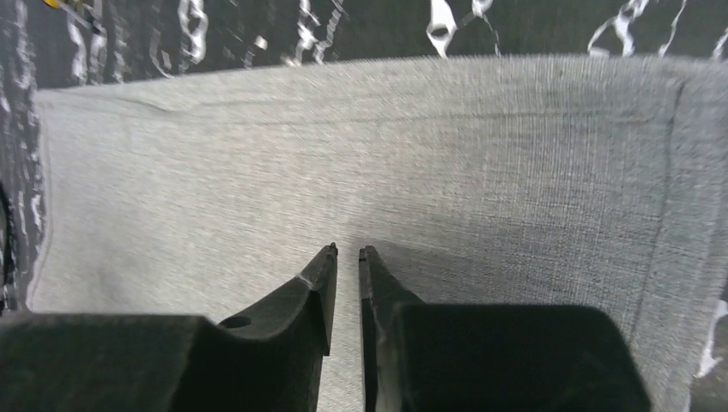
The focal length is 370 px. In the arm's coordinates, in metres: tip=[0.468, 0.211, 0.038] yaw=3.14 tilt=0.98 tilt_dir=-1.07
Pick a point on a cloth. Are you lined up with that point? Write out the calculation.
Cloth: pixel (522, 172)
Spot straight below the gripper: (368, 248)
Offset right in the picture ≈ 0.063 m
Offset up in the picture ≈ 0.031 m
Picture right, in the arm's axes = (cos(yaw), sin(yaw)) = (cos(3.14), sin(3.14)) = (-1.000, 0.002)
Picture up, in the arm's axes = (-sin(yaw), cos(yaw)) = (-0.002, -1.000)
Move = offset right × picture right + offset up × picture up = 0.063 × (-1.000, 0.002) + 0.031 × (-0.002, -1.000) = (-0.063, -0.031) m
Target = tip + move = (0.468, 0.211) + (-0.063, -0.031) = (0.405, 0.180) m
Length of the move = √((-0.063)² + (-0.031)²) = 0.070 m
Lined up (within 0.02 m)? 0.070 ≥ 0.02, so no
